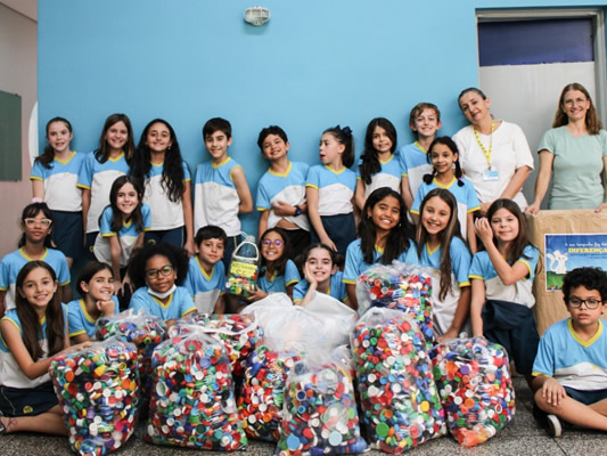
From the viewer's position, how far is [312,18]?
12.9ft

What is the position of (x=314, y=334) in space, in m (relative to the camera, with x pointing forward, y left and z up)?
(2.64, -0.05, -0.48)

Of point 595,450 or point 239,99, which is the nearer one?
point 595,450

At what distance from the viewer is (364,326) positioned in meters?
2.32

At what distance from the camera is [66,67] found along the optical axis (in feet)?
13.1

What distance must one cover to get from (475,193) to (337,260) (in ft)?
2.94

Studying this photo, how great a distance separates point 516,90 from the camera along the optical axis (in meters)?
4.05

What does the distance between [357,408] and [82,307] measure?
141cm

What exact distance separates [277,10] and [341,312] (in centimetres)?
221

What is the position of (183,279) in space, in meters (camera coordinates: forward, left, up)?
(3.31, 0.67, -0.29)

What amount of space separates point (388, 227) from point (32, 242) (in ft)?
6.28

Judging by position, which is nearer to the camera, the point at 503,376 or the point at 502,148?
the point at 503,376

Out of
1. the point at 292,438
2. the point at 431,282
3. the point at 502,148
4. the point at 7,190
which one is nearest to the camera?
the point at 292,438

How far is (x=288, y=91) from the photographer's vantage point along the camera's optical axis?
13.0 ft

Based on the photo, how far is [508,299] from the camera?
2.93 m

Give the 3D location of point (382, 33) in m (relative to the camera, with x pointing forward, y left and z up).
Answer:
(3.93, -0.53, 1.30)

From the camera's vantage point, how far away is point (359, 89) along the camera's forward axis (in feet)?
12.9

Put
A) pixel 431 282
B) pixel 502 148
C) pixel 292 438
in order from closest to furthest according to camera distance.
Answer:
pixel 292 438
pixel 431 282
pixel 502 148

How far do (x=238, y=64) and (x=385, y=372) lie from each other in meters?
2.49

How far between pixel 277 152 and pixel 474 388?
6.43ft

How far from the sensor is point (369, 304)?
2.69 metres

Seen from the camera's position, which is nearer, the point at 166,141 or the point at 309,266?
the point at 309,266

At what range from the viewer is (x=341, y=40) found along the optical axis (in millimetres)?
3937
